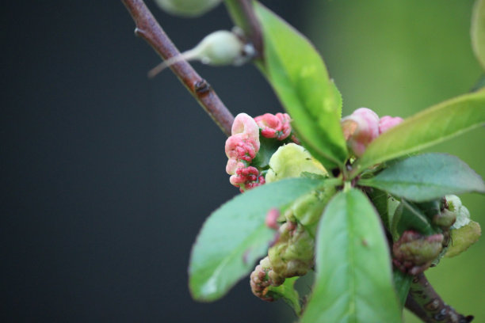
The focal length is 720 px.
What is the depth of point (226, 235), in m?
0.22
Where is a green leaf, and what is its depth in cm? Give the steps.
Pixel: (303, 89)
Edge pixels: (257, 3), (340, 166)
Size in pixels = √((340 − 257)² + (166 − 3)²) = 183 px
Actual size ≈ 5.5 cm
Distance from the camera = focal length × actual size / size in pixels = 720 × 5.5 / 183 = 21.6 cm
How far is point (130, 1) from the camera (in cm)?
28.4
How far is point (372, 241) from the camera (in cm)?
21.3
